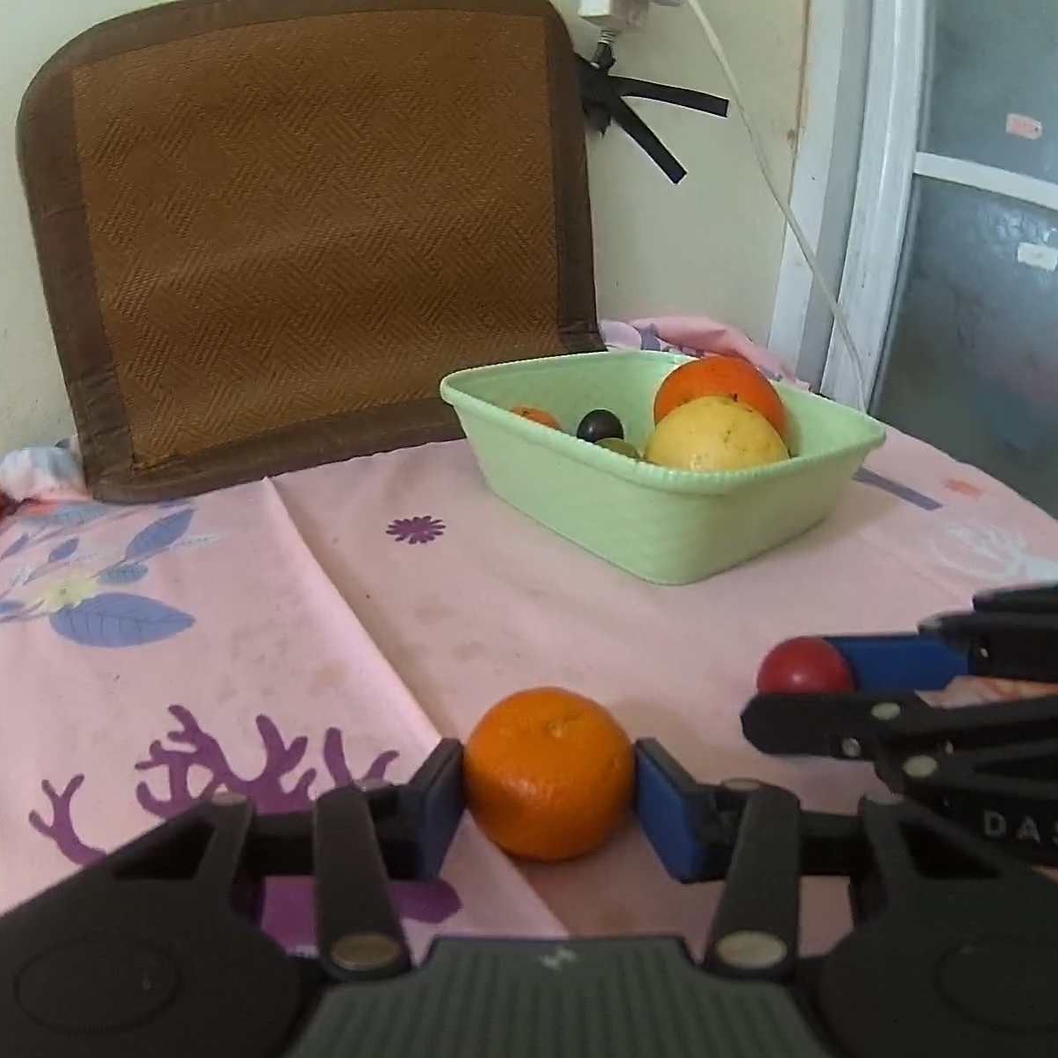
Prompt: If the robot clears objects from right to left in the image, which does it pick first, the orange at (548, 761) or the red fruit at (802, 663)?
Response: The red fruit

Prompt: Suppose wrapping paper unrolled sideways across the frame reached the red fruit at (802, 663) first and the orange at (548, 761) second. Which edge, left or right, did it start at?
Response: Right

